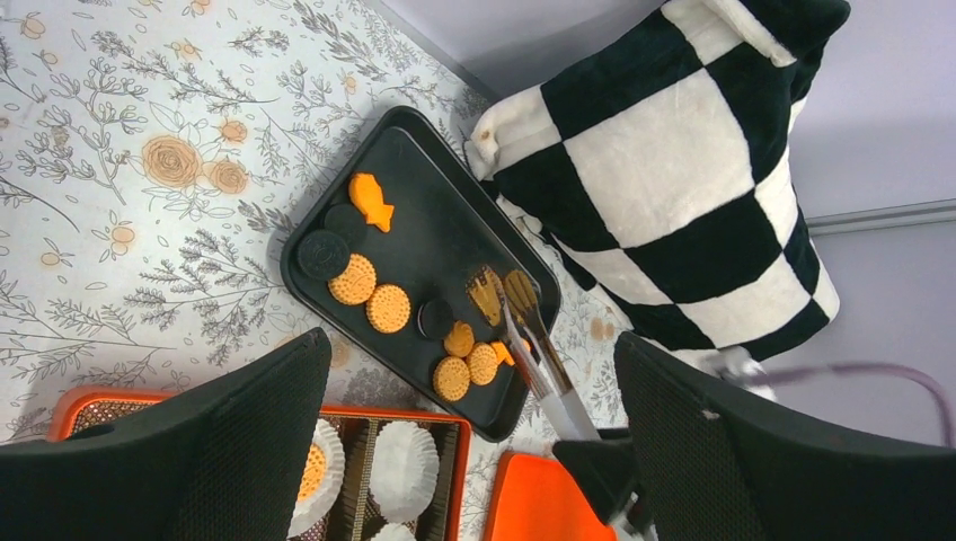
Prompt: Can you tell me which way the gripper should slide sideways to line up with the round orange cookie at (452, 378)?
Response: left

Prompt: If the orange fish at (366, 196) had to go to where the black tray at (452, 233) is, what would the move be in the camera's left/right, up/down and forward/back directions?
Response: 77 millimetres to the right, then 28 millimetres down, then 96 millimetres forward

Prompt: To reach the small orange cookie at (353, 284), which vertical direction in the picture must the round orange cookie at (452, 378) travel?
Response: up

